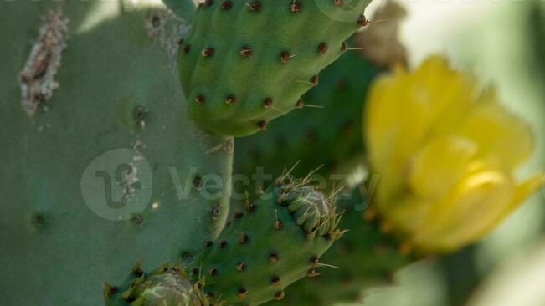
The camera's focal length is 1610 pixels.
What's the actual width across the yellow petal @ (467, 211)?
0.017m.
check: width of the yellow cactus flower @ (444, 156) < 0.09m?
Yes.
